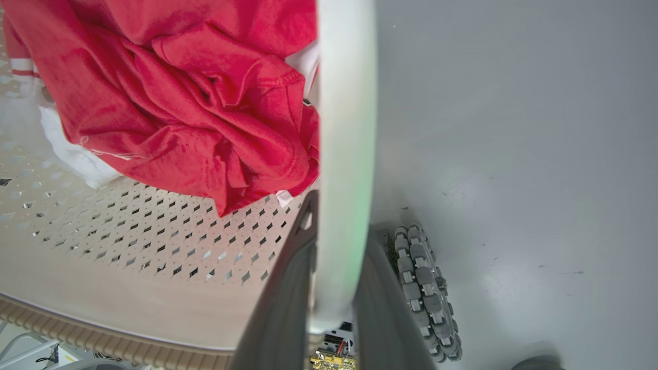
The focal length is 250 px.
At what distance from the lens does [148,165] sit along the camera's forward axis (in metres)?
0.176

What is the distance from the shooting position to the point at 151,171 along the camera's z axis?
0.178 meters
